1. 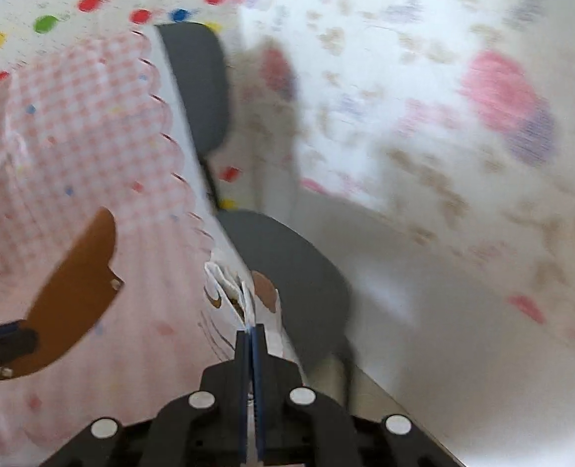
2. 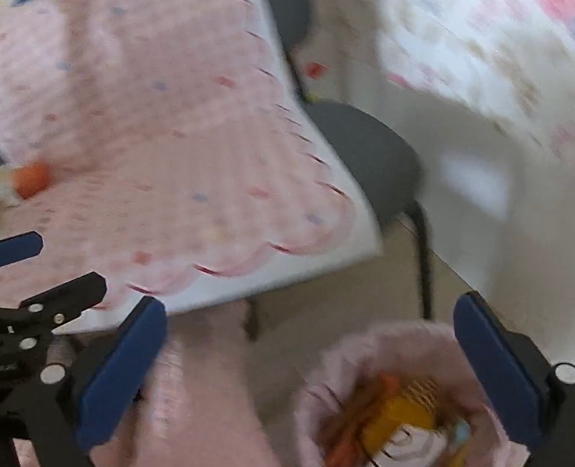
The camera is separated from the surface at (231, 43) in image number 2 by 54.3 cm.
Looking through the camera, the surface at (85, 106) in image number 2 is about 53.0 cm away.
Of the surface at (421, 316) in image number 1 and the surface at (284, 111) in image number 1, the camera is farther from the surface at (284, 111) in image number 1.
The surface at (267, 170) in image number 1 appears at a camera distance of 81.9 cm.
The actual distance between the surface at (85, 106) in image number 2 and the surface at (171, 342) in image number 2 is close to 43.1 cm.
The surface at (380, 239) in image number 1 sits 57.1 cm from the camera.
